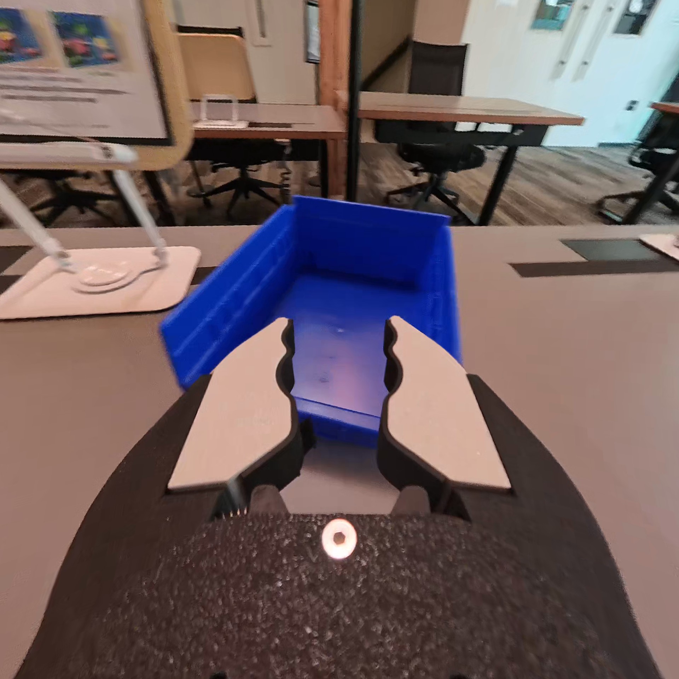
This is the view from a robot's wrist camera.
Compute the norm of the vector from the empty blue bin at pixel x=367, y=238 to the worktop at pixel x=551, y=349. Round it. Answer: 28 cm
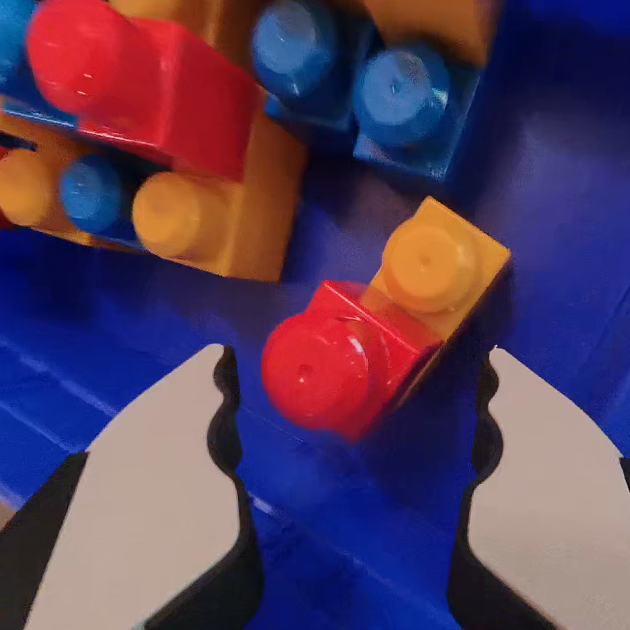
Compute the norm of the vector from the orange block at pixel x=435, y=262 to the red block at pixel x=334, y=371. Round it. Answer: 5 cm
